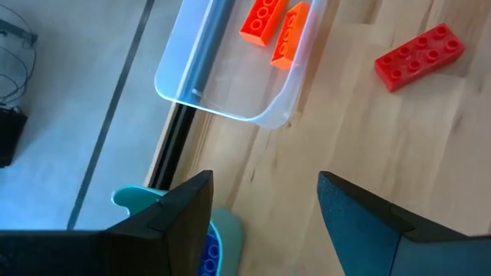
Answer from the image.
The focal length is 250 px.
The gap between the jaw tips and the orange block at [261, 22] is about 24 cm.
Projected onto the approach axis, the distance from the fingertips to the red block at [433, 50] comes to 14 cm.
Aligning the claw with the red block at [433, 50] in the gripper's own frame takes 16 cm right and 6 cm up.
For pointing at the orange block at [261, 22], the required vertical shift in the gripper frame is up.
